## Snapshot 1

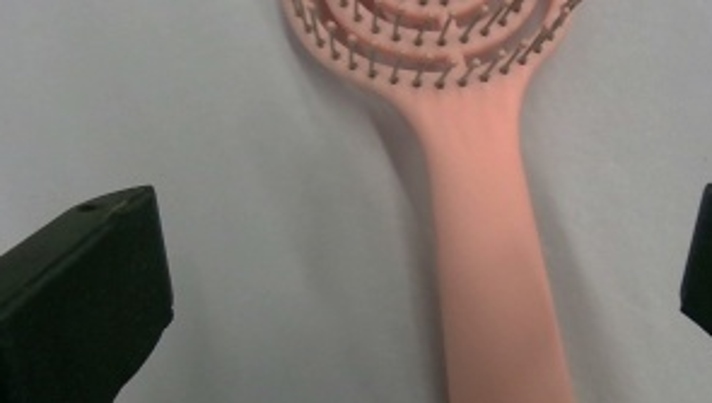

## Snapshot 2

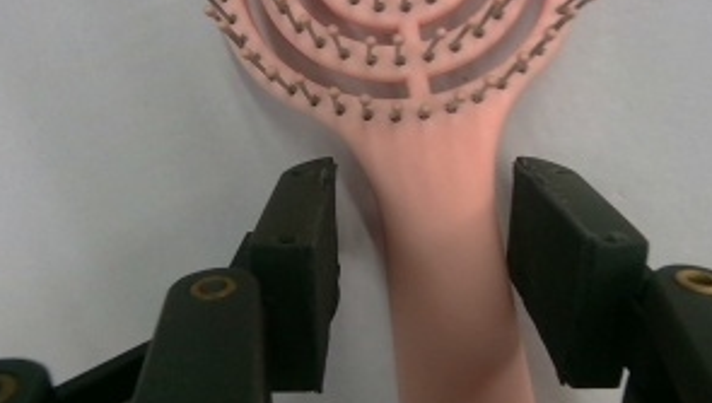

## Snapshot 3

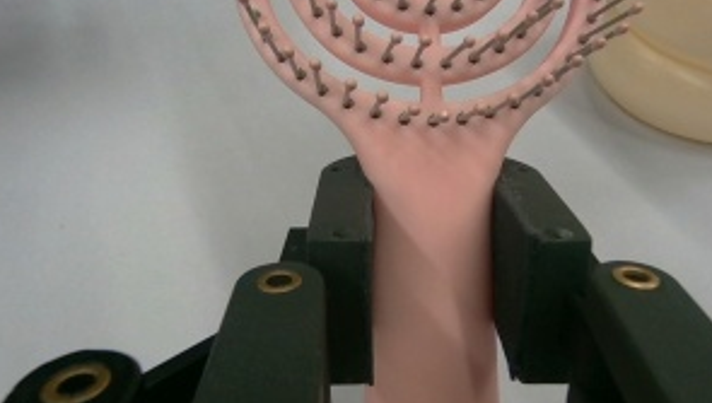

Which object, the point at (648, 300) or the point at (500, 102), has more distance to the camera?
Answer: The point at (500, 102).
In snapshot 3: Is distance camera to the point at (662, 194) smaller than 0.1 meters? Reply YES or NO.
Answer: NO.
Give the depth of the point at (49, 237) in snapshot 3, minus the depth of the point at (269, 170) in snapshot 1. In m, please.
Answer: 0.069 meters.
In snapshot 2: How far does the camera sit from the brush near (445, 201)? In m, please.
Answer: 0.093 meters.
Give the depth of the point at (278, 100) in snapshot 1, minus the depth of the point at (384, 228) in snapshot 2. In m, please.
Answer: 0.039 meters.
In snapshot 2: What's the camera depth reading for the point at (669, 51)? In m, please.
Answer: 0.108 meters.
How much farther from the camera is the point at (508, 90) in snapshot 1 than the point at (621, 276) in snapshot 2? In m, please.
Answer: 0.057 meters.
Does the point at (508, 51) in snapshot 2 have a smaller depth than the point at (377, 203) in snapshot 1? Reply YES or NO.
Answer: YES.
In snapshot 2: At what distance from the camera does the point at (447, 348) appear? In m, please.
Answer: 0.091 meters.
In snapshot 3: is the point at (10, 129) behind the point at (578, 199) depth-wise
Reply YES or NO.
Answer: YES.
